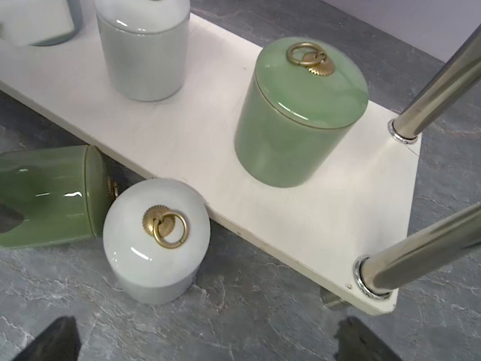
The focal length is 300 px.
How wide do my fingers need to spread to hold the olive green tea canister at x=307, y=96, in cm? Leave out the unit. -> 7
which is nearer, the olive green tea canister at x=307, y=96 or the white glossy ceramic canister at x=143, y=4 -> olive green tea canister
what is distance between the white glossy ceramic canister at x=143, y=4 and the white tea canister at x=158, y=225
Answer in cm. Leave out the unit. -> 15
